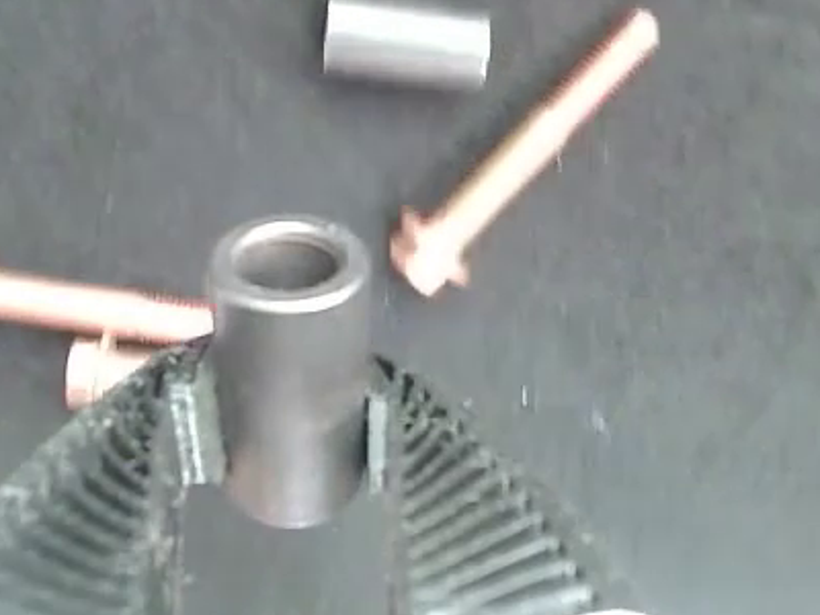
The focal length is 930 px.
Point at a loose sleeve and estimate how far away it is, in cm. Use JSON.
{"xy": [408, 39], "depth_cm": 20.0}
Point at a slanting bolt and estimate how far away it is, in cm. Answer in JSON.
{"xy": [531, 146], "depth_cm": 20.8}
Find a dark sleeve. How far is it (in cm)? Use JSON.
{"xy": [292, 341], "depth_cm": 10.5}
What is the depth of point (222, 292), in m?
0.106
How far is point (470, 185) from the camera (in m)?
0.214
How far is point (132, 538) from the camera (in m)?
0.092
